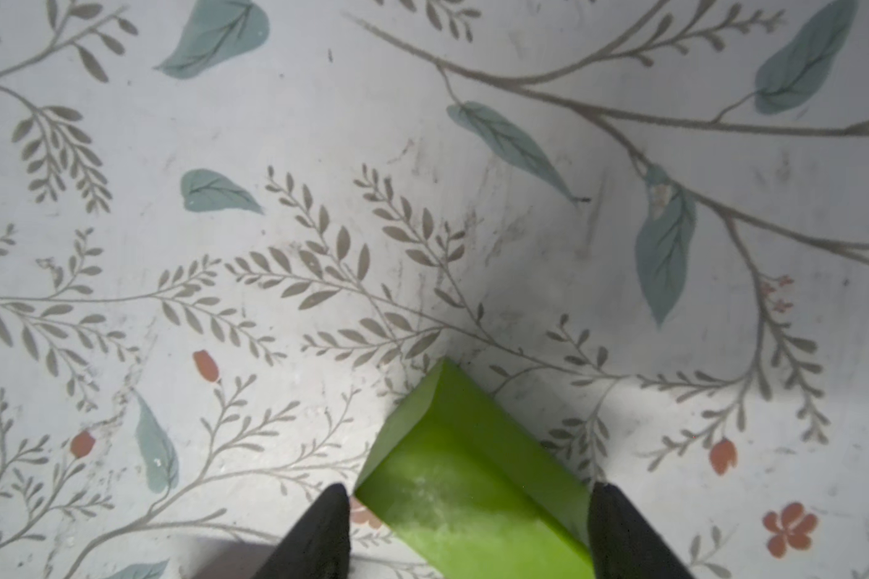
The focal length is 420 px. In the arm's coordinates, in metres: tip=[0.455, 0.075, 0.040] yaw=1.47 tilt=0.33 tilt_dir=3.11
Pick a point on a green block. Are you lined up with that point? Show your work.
Green block: at (478, 512)
Where the gripper would land: (477, 509)
Offset right in the picture ≈ 0.000 m
Offset up in the picture ≈ 0.002 m
Picture right, in the arm's axes = (cos(yaw), sin(yaw)) = (cos(1.47), sin(1.47)) = (0.101, 0.995)
Picture up, in the arm's axes = (-sin(yaw), cos(yaw)) = (-0.995, 0.101)
Move = offset right × picture right + offset up × picture up = 0.000 × (0.101, 0.995) + 0.002 × (-0.995, 0.101) = (-0.002, 0.000) m
New position = tip + move = (0.455, 0.075) + (-0.002, 0.000) = (0.453, 0.075) m
Length of the move = √((-0.002)² + 0.000²) = 0.002 m
Lined up (within 0.02 m)? 0.002 < 0.02, so yes
